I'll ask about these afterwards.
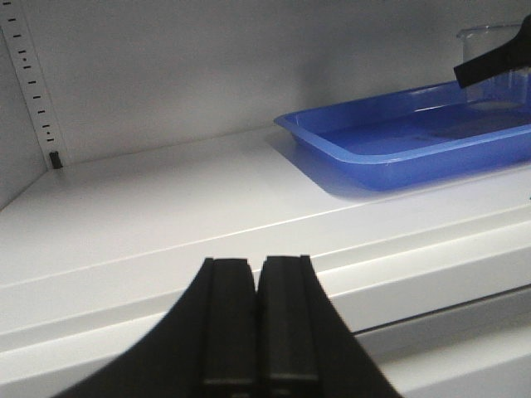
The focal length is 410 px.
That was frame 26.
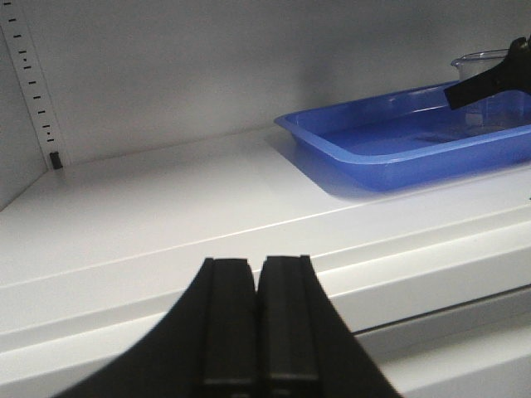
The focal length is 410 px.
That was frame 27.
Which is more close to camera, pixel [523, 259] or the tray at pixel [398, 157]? Going with pixel [523, 259].
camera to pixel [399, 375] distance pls About 23.0 centimeters.
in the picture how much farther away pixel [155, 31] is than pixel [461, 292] Approximately 34.9 centimeters.
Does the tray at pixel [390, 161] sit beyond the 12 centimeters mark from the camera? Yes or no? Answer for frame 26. Yes.
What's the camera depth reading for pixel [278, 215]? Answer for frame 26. I'd estimate 30.2 centimeters.
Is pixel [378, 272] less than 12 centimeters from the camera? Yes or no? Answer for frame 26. No.
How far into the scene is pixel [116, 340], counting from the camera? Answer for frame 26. It's 20.3 centimeters away.
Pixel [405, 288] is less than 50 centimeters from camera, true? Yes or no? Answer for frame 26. Yes.
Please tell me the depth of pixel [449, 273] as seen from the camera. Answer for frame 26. Its depth is about 21.7 centimeters.
